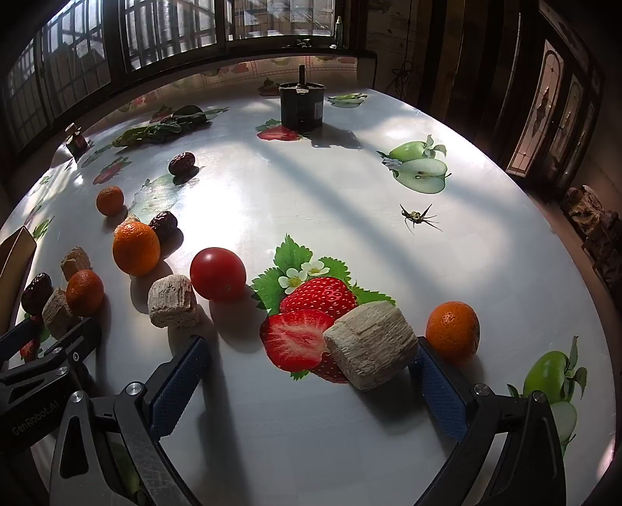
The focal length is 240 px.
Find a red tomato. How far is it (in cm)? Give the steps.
Pixel: (217, 271)
Endpoints: (218, 247), (218, 301)
Apparent size = 301 - 247 = 54 px
Physical size ≈ 2.7 cm
Distance from the camera = focal length × physical size / apparent size = 240 × 2.7 / 54 = 12.0 cm
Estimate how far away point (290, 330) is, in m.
0.118
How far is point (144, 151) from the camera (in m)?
0.266
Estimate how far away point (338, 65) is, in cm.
39.7
